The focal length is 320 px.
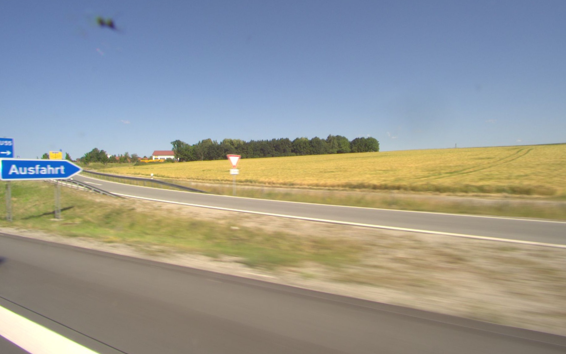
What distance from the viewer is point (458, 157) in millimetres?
78554

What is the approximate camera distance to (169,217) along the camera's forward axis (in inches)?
491

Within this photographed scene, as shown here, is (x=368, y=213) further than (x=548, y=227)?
Yes

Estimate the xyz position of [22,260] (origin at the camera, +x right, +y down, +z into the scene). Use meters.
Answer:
(-5.10, 1.57, 6.07)

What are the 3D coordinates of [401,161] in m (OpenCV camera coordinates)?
(27.76, -3.42, 74.93)

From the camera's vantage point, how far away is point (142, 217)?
43.8 feet

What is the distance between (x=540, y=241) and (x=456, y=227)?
208cm

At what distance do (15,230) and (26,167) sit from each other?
604 cm

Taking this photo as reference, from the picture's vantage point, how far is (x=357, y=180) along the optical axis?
38399 millimetres

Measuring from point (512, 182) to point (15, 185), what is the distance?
4809cm

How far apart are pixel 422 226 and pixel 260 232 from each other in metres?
4.70

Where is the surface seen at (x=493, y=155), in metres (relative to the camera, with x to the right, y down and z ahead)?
(49.11, -4.70, 74.95)

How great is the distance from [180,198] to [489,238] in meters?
15.4

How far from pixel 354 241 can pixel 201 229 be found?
5.43 metres

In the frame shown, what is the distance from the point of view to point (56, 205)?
19.1 m

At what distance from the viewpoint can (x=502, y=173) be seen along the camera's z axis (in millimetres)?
38239

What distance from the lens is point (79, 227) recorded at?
11.5 meters

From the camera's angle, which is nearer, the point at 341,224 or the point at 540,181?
the point at 341,224

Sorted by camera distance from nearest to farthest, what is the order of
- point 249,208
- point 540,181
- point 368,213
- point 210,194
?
point 368,213
point 249,208
point 210,194
point 540,181

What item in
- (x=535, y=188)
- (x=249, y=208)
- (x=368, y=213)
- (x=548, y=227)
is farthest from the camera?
(x=535, y=188)

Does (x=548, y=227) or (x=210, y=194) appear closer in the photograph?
(x=548, y=227)

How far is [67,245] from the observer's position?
7.63 m

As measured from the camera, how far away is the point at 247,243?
29.1 feet
